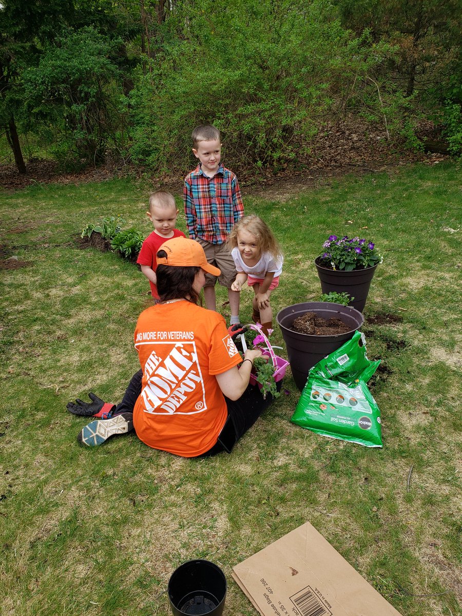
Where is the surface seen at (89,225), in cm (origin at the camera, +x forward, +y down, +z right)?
(657, -131, -225)

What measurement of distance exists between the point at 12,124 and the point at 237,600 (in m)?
12.5

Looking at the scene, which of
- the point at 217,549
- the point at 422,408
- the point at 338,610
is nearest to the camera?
the point at 338,610

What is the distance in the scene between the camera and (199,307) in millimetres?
2205

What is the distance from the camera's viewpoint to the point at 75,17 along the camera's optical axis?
35.5 ft

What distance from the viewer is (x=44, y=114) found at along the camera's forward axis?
34.1 ft

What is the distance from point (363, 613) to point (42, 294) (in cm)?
451

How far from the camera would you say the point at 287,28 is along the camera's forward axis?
24.9ft

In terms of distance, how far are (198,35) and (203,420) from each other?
912 cm

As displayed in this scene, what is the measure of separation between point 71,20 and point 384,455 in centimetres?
1284

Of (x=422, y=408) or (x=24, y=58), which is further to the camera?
(x=24, y=58)

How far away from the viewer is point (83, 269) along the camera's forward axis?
5.62 m

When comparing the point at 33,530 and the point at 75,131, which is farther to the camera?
the point at 75,131

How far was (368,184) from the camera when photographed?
8.38 m

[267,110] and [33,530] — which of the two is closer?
[33,530]

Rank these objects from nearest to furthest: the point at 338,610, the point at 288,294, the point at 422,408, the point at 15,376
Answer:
the point at 338,610 → the point at 422,408 → the point at 15,376 → the point at 288,294

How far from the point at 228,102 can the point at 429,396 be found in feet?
22.7

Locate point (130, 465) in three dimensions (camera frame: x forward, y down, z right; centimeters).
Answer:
(253, 96, -62)

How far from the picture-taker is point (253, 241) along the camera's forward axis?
3.03 m

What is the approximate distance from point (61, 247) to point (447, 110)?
321 inches

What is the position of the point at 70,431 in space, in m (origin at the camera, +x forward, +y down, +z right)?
(2.85, 0.85, -1.11)

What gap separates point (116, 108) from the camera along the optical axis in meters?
11.1

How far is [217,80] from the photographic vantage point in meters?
7.54
